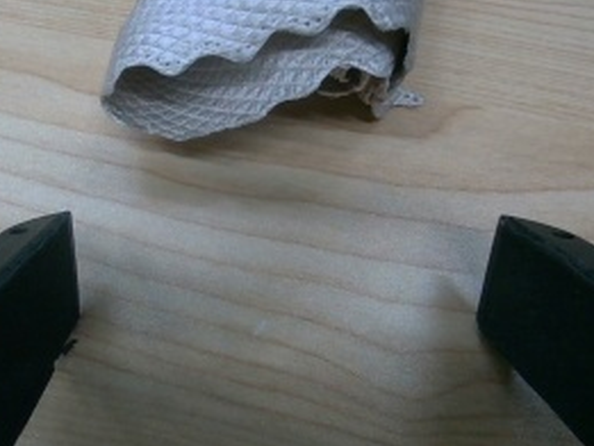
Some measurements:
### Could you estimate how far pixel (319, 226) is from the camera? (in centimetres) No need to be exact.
~11 centimetres

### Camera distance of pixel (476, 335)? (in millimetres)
~103 millimetres

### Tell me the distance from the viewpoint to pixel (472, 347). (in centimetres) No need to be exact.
~10 centimetres

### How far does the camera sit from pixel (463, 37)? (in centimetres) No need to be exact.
~14 centimetres

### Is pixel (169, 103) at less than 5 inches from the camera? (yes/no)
yes

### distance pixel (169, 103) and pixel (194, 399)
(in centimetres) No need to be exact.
~6 centimetres

